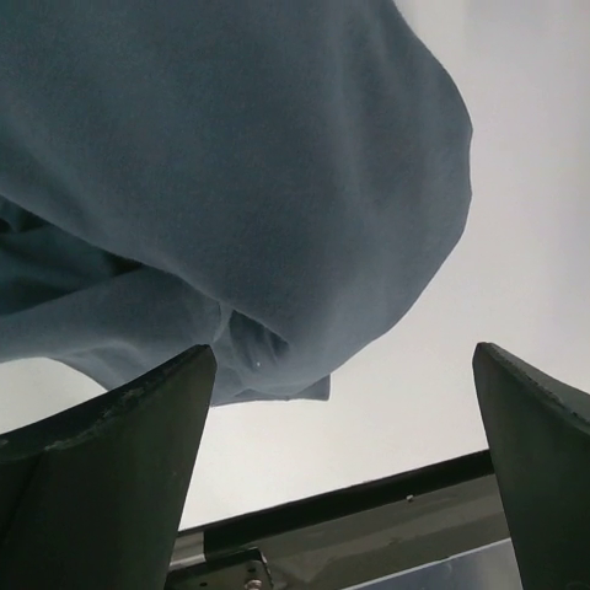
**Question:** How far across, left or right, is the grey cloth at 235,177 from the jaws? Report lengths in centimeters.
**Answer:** Looks like 3.0 cm to the left.

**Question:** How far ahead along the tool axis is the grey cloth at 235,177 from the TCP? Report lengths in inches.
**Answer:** About 1.3 in.

